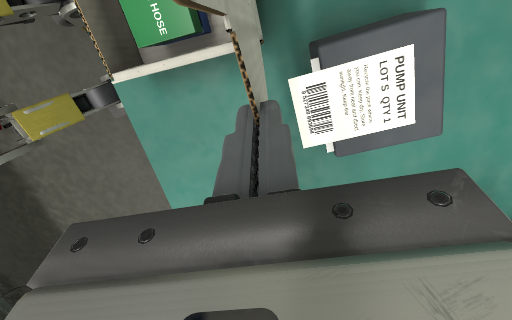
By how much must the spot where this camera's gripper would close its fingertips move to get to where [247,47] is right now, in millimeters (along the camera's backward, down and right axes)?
(22, -32, -7)

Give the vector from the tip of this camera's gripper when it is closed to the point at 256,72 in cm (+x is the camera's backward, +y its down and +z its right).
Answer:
(-0.2, -2.7, -0.3)

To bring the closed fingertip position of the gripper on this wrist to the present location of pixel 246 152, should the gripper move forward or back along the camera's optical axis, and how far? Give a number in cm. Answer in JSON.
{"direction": "back", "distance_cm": 4.2}

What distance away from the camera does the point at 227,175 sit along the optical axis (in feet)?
0.323

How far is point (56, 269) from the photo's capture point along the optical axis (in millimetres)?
65

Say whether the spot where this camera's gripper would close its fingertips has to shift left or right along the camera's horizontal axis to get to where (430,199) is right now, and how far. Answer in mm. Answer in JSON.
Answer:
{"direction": "right", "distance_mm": 35}

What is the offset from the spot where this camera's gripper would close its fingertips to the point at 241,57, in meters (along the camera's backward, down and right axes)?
(0.042, -0.018, -0.009)

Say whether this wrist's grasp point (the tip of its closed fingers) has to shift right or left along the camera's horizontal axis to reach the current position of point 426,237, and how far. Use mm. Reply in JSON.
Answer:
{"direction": "right", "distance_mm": 30}

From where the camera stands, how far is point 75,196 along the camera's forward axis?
1.463 m

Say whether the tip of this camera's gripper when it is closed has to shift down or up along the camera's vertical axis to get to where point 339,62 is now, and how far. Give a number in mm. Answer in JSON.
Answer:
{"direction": "up", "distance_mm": 66}

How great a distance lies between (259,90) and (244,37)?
0.113 ft

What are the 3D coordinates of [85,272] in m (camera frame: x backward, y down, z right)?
(-0.062, 0.028, -0.042)

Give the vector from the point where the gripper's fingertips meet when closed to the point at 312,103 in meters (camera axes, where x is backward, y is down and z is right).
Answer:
(-0.104, -0.032, 0.054)

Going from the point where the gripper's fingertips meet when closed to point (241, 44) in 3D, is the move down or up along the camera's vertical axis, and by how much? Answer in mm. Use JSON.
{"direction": "up", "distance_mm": 25}

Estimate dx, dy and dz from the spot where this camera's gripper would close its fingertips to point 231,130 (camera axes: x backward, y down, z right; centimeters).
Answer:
(-20.4, -1.6, -3.7)

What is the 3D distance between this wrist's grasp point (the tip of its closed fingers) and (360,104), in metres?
0.146

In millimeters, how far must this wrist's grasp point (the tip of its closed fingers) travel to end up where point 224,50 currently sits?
119

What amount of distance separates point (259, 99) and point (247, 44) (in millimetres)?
29

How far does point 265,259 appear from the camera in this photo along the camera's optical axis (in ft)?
0.177

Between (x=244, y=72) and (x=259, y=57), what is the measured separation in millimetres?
90
